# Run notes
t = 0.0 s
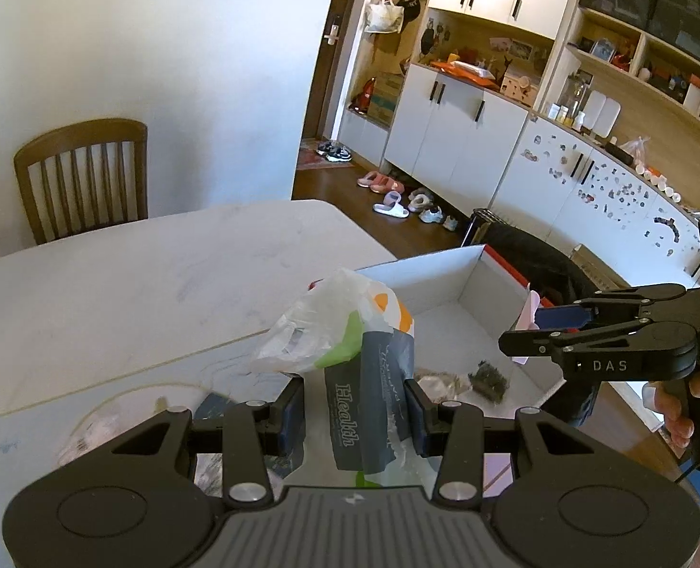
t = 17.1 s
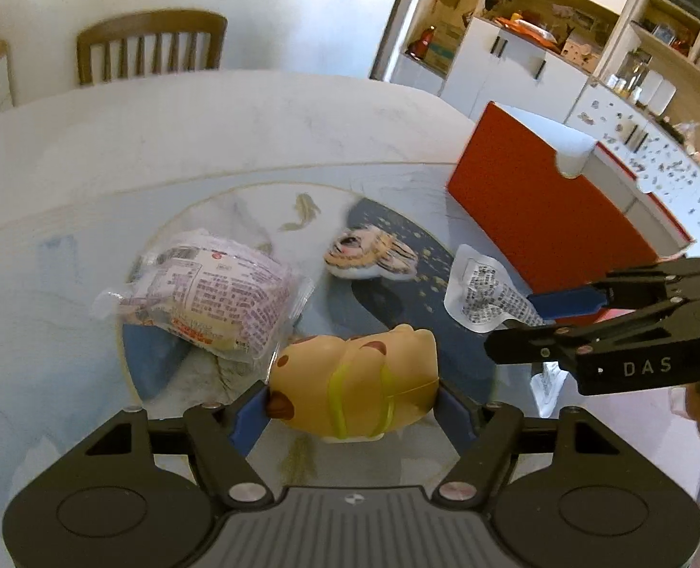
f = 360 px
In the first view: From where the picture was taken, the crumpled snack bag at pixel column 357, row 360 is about 0.120 metres away.
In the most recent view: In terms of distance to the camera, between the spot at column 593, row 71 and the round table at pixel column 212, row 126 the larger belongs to the spot at column 593, row 71.
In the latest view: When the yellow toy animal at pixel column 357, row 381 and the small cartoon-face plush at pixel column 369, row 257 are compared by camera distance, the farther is the small cartoon-face plush.
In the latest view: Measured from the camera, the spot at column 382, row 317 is 0.225 metres away.
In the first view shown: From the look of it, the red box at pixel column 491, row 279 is 0.481 metres from the camera.
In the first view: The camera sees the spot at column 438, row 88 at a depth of 2.062 metres.
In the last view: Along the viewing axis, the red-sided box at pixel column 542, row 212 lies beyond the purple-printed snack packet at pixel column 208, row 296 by 0.117 metres.
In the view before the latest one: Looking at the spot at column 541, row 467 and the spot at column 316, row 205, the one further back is the spot at column 316, row 205.
